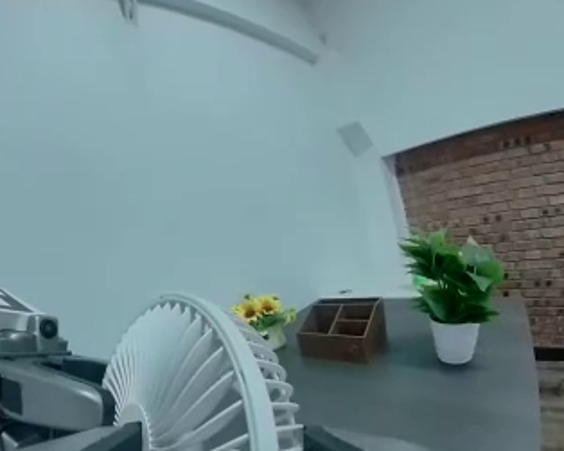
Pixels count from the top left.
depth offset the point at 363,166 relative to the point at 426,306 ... 4.6 ft
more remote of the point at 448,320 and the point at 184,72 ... The point at 184,72
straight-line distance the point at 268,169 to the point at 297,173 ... 0.7 ft
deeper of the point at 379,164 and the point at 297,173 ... The point at 379,164
